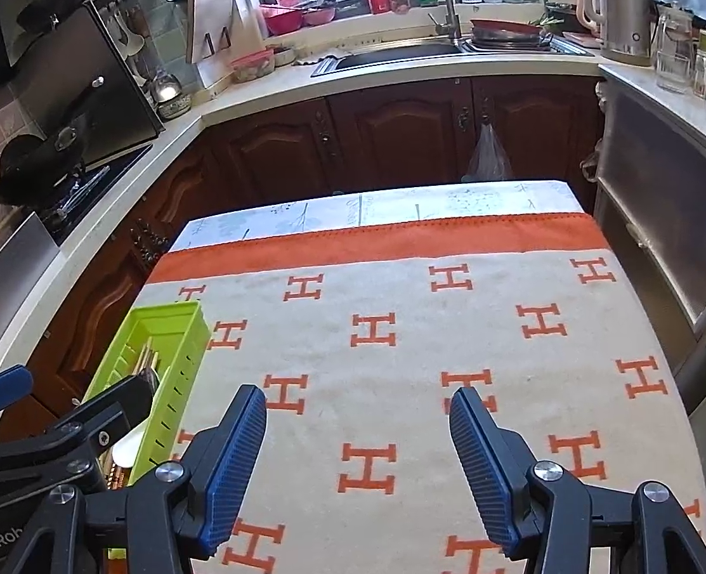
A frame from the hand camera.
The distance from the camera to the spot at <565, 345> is 34.0 centimetres.
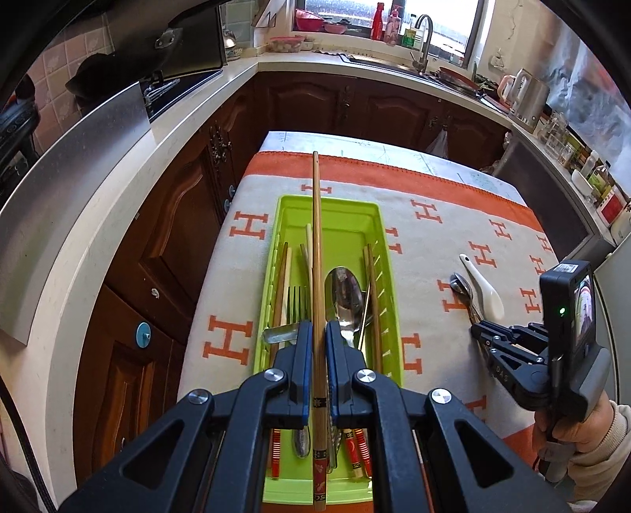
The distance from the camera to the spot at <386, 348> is 20.5 centimetres.
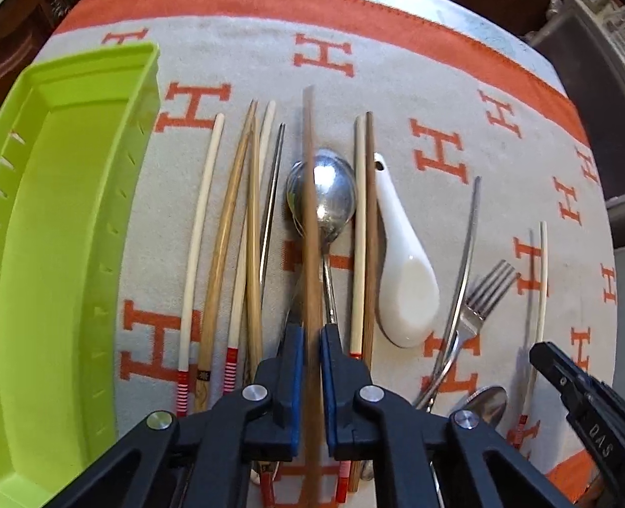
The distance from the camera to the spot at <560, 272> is 21.3 centimetres.
